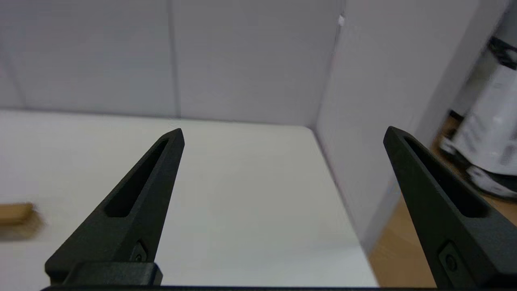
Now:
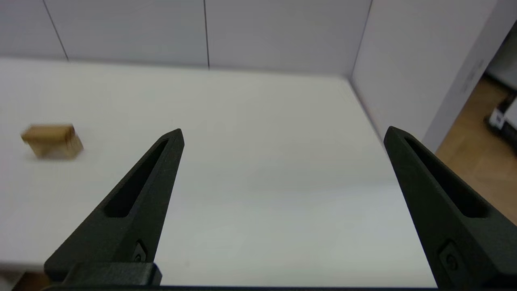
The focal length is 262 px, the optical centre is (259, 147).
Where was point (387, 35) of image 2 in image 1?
[344, 100]
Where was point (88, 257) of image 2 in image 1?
on the gripper
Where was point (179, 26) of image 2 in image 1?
[148, 82]
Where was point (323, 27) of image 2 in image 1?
[287, 84]
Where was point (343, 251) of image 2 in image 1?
out of view
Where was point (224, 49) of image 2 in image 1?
[194, 103]
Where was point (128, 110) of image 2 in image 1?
[94, 173]
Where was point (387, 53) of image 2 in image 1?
[345, 117]
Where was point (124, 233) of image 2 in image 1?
on the gripper
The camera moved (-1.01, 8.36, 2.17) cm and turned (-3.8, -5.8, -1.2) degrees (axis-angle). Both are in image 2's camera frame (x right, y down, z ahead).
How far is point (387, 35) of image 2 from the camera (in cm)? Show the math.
In image 1: (344, 100)
Lens distortion: small
Without the rotation = (344, 100) rotated by (3.8, 5.8, 1.2) degrees = (377, 82)
Parallax in y = 82 - 35 = 47 px
Pixels from centre = 82 - 147 = -65 px
Depth = (focal length * move down - pixels from centre * move ahead) / parallax = (262 * 8.36 - (-65) * 2.17) / 47 = (2190.32 - (-141.05)) / 47 = 2331.37 / 47 = 49.6 cm
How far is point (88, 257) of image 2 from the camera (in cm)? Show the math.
In image 1: it moves with the camera, so can't triangulate
Depth ~ 6.5 cm
